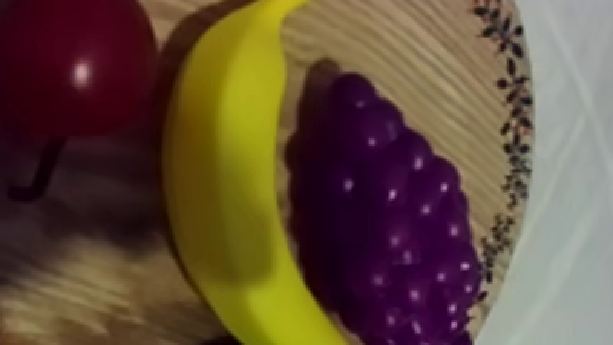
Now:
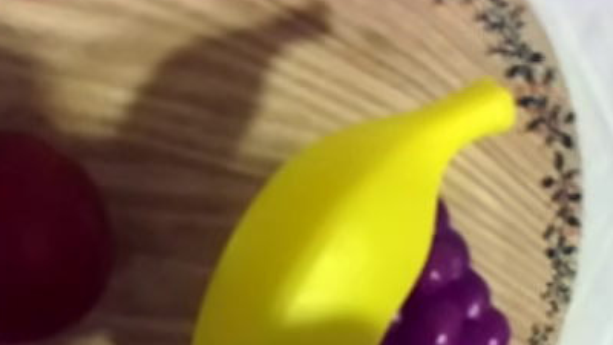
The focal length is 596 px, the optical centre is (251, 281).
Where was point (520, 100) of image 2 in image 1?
[475, 9]
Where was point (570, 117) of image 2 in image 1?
[519, 30]
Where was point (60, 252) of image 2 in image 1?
[128, 45]
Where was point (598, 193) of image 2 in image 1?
[550, 106]
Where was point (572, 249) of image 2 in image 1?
[526, 148]
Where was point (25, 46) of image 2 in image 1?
out of view
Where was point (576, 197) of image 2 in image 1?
[528, 101]
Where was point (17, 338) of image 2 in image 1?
[84, 117]
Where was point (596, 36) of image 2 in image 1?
out of view
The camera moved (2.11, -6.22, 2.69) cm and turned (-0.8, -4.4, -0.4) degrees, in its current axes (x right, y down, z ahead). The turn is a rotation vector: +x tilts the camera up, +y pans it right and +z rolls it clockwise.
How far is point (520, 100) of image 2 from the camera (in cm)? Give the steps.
Match in image 1: (475, 9)
Lens distortion: too large to triangulate
Estimated depth ~ 21.7 cm
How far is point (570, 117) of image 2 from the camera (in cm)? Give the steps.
Match in image 1: (519, 30)
Lens distortion: too large to triangulate
Estimated depth ~ 22.8 cm
